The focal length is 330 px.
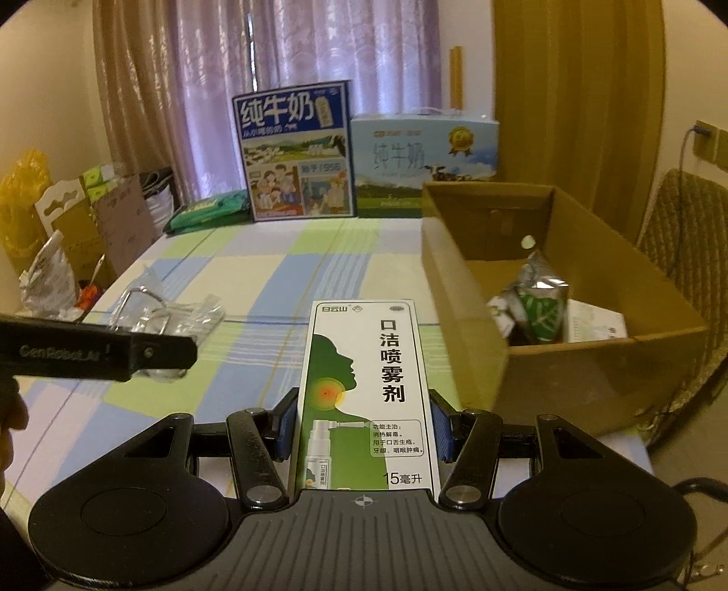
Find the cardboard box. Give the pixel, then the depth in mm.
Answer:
(464, 291), 264 mm

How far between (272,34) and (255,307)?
56.03 inches

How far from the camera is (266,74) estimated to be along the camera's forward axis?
1228 mm

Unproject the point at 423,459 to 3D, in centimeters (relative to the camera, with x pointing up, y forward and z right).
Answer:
(-4.9, 10.7, 2.1)

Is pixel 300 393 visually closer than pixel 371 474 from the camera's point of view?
No

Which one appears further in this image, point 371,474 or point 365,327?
point 365,327

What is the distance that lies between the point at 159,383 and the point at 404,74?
4.770 ft

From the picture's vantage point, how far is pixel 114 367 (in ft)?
0.352

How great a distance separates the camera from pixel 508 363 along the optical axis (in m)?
0.188

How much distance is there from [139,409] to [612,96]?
1079 millimetres

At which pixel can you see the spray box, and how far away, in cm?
(364, 391), 12.8 cm

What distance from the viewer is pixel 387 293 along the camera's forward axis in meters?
0.464

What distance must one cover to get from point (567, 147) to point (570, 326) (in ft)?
1.944

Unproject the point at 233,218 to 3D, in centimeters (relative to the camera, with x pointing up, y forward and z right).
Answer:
(21.0, 69.1, -28.3)

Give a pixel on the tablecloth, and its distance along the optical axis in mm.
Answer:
(255, 282), 508 mm

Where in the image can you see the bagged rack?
(169, 314)

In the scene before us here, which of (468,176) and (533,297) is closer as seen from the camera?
(533,297)

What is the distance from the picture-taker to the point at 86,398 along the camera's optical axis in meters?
0.326

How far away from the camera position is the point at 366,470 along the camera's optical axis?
10.4 centimetres

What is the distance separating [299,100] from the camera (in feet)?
1.730

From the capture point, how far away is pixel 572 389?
0.205 metres
